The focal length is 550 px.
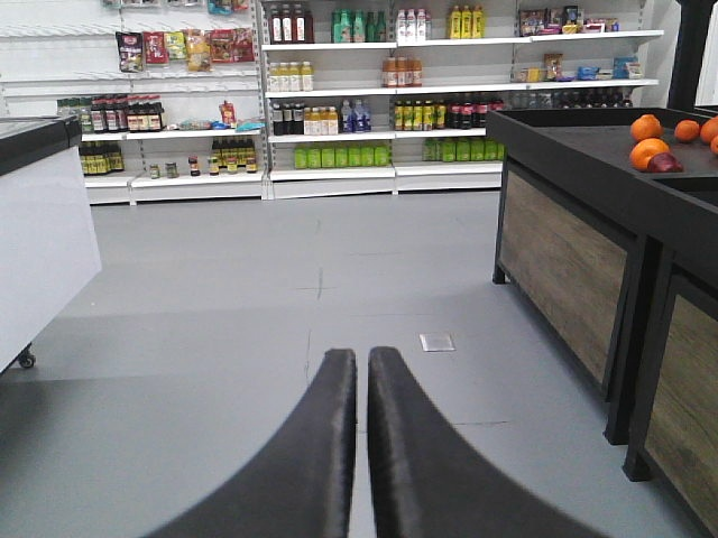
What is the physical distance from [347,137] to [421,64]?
73.6 cm

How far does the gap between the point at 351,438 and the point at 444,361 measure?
1842 mm

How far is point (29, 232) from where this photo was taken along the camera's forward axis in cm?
144.9

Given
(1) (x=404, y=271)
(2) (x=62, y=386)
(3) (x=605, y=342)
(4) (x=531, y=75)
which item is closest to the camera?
(3) (x=605, y=342)

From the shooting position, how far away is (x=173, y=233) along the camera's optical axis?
129.11 inches

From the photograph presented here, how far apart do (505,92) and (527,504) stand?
428.7 cm

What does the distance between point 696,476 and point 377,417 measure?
128.7 cm

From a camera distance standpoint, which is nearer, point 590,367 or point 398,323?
point 590,367

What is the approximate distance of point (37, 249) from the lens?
1484 millimetres

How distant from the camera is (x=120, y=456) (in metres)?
1.500

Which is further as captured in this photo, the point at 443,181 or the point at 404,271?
the point at 443,181

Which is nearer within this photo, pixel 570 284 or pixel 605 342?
pixel 605 342

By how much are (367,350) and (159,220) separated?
6.837 feet

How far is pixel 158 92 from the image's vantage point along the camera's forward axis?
3.996 metres

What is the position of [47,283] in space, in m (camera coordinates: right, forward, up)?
(-0.842, 1.533, -0.089)

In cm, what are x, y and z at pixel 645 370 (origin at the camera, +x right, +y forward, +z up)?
(66.3, 127.3, -27.5)

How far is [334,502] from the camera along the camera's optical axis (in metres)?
0.064

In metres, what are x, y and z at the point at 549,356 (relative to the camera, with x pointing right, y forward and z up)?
(0.660, 1.894, -0.364)

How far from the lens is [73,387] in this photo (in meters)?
1.815

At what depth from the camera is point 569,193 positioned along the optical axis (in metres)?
1.670

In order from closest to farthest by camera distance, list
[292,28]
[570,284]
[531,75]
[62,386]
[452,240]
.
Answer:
[570,284]
[62,386]
[452,240]
[292,28]
[531,75]

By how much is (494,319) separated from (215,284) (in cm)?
125.6

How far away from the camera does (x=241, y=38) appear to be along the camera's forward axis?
388.3 cm
